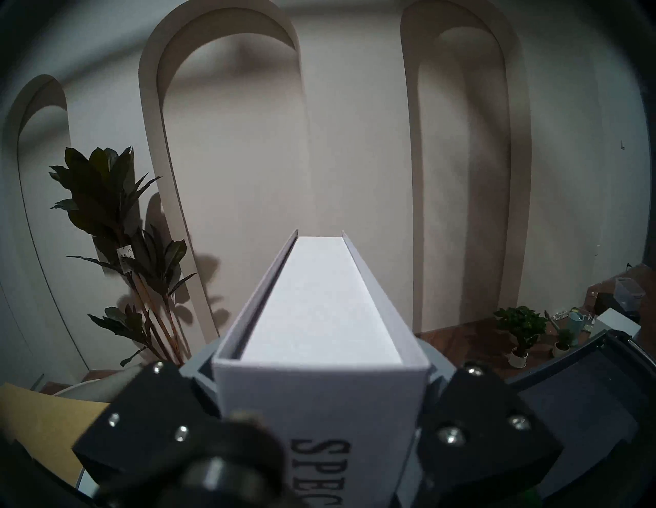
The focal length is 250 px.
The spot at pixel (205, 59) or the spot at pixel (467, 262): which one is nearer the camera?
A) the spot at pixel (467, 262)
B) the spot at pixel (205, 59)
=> B)
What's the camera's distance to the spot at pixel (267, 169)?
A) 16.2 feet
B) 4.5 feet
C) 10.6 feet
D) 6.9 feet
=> B)
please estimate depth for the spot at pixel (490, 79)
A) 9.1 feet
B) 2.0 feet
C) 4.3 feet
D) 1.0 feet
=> C)
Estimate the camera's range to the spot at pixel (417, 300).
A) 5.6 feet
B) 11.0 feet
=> A)
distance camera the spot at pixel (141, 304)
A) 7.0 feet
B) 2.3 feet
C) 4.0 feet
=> C)
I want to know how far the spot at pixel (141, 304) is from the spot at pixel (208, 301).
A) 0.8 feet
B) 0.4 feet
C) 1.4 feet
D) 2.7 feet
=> C)
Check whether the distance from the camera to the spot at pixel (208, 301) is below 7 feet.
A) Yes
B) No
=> A)
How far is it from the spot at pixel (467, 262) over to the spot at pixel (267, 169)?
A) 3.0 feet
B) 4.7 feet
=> B)
